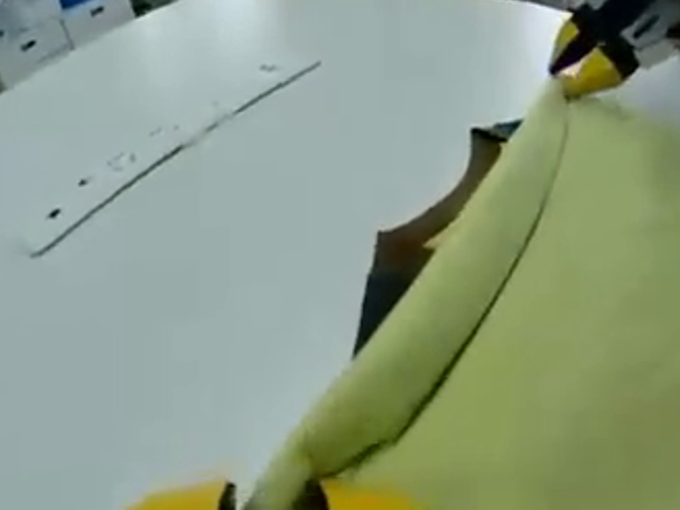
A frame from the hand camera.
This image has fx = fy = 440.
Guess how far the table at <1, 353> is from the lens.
approximately 17.2 cm
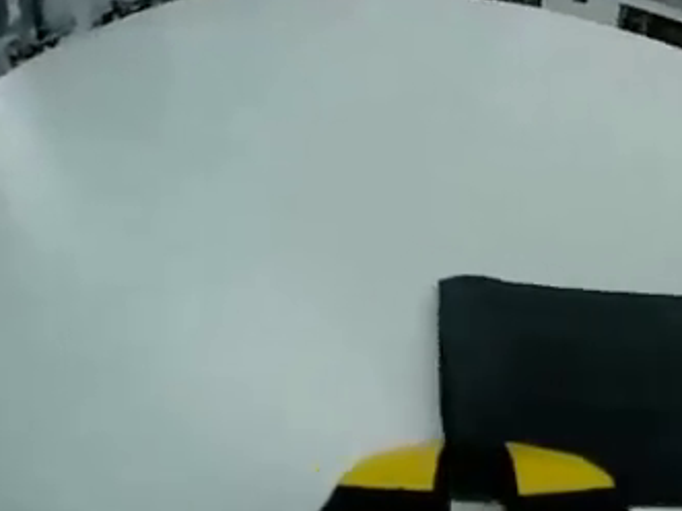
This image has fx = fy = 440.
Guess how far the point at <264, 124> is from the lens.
approximately 32.4 cm
